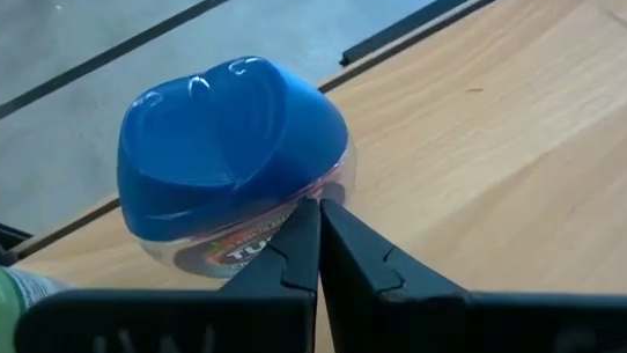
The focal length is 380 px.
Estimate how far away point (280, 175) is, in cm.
10.5
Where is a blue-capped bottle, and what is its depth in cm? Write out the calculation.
Position in the image: (235, 142)
Endpoints: (127, 224), (322, 95)
Apparent span = √((322 - 127)² + (224 - 95)²) = 234 px
Real span ≈ 7.1 cm
Depth = focal length × real span / apparent span = 380 × 7.1 / 234 = 11.5 cm
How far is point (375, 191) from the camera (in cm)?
17.6
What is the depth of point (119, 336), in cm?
3.6
